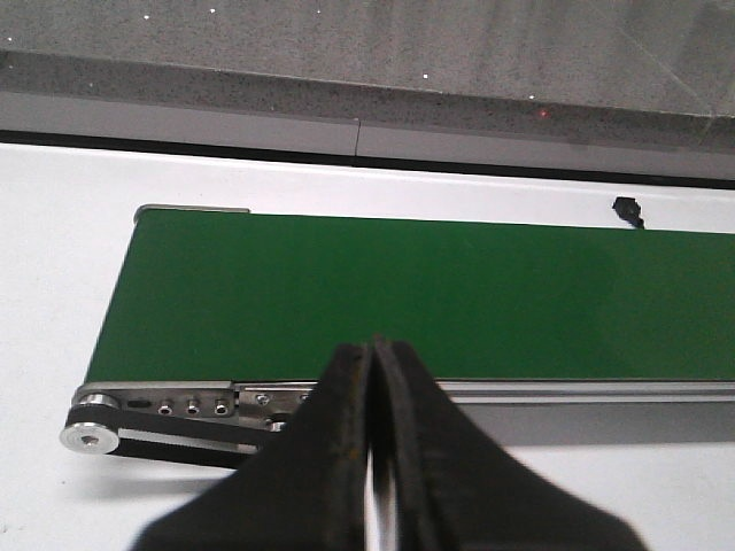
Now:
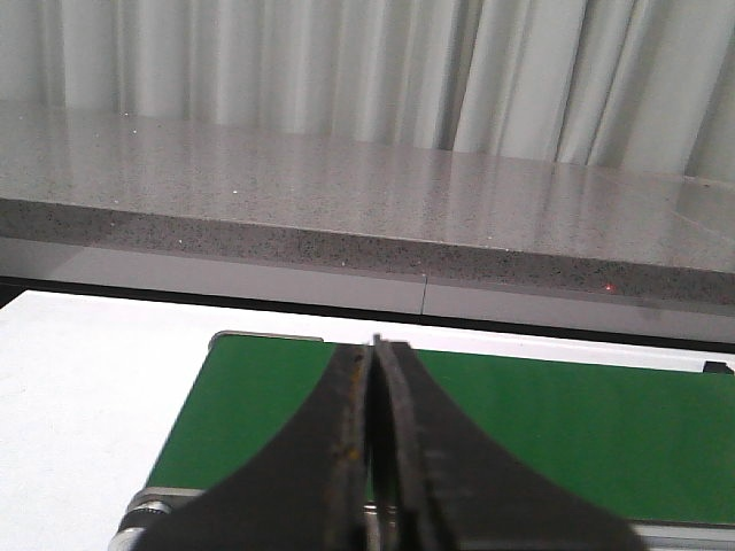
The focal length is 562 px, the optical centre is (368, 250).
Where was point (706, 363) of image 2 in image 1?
[617, 199]
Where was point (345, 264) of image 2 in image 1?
[273, 108]
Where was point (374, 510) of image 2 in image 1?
hidden
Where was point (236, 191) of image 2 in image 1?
[147, 15]
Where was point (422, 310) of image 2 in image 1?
[355, 152]
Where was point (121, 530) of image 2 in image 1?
[69, 424]
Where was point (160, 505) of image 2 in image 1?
[103, 398]
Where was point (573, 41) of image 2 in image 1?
out of view
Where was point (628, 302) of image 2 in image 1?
[555, 141]
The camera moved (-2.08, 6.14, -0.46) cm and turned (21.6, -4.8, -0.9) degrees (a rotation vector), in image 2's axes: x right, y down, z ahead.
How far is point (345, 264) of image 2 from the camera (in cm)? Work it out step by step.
In image 1: (273, 108)
Lens distortion: small
With the camera's turn undone = (273, 108) rotated by (-21.6, 4.8, 0.9) degrees = (323, 323)
Disparity in y = 323 − 264 = 59 px
Pixels from centre = 323 − 250 = 73 px
Depth = (focal length × move down − pixels from centre × move ahead) ÷ disparity = (562 × 6.14 − 73 × (-0.46)) ÷ 59 = (3450.68 − (-33.58)) ÷ 59 = 3484.26 ÷ 59 = 59.1 cm
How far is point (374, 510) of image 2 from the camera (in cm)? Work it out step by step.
In image 1: hidden, so can't triangulate
Depth ≈ 11.5 cm
